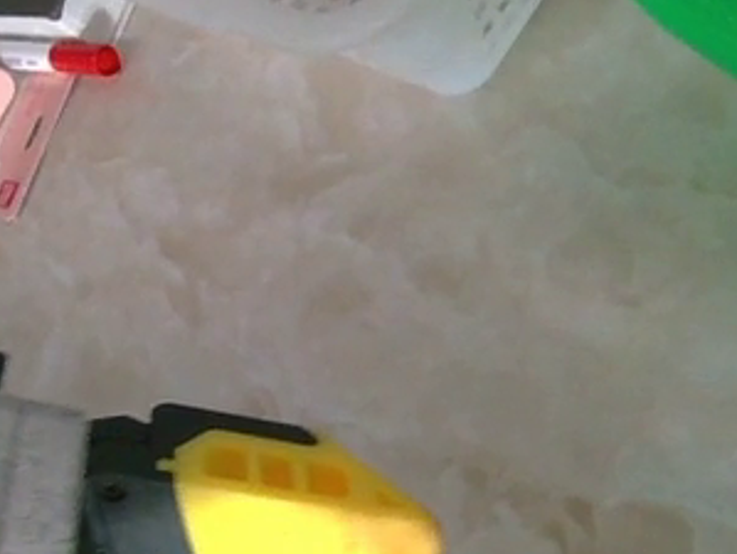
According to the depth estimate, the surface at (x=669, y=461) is 11.6 in from the camera.
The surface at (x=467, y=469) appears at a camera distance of 12.8 in.
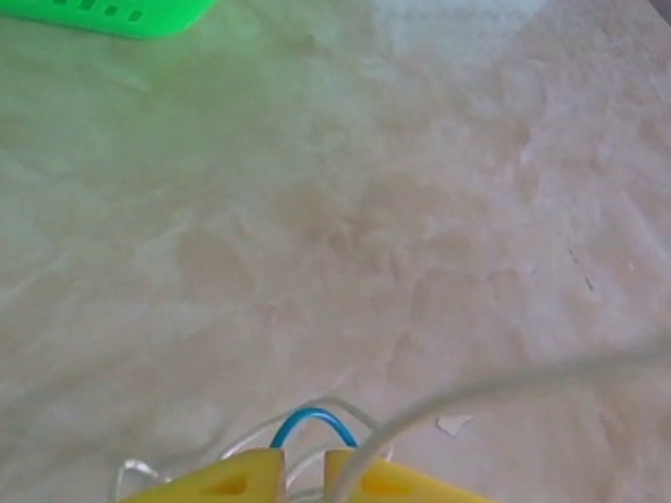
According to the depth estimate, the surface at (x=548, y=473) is 9.2 in from the camera.
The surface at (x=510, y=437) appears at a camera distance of 9.1 in.
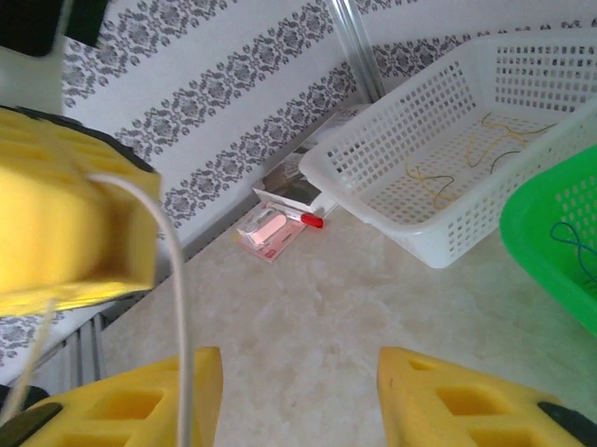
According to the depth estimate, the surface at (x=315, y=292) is 18.3 in from the camera.
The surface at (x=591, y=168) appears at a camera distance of 11.6 in.
